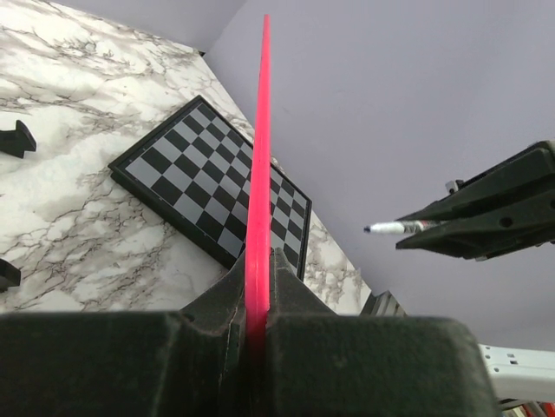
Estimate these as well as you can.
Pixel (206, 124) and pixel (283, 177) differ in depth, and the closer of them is pixel (206, 124).
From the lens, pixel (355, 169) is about 761 millimetres away.
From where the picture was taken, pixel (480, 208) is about 273 millimetres away.
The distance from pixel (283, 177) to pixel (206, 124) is 192 millimetres.
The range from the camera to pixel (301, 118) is 792 millimetres.
